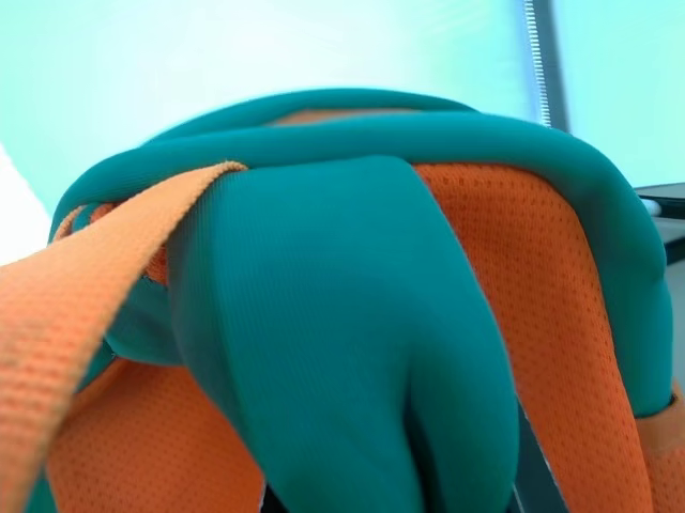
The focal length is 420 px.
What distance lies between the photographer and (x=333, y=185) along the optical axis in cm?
7.1

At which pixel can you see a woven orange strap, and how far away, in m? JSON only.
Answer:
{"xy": [96, 278], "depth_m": 0.059}

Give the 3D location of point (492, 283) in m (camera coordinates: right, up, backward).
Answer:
(0.033, -0.006, -0.088)

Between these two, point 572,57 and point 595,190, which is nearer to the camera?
point 595,190

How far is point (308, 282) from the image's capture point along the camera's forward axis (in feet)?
0.197

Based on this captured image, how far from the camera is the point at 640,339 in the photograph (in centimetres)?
8.8

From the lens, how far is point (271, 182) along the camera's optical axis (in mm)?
72

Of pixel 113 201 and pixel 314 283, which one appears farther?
pixel 113 201

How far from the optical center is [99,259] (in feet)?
0.202

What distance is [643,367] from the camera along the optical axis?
89 mm

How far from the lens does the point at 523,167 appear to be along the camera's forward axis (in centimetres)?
8.1

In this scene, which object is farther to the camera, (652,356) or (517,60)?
(517,60)

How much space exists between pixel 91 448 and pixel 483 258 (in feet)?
0.318

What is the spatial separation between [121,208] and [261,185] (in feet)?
0.077

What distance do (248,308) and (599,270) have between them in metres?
0.072

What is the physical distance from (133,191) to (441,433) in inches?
2.79

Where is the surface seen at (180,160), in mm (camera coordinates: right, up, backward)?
(-30, 18, -80)

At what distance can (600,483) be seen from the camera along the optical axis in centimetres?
8.7
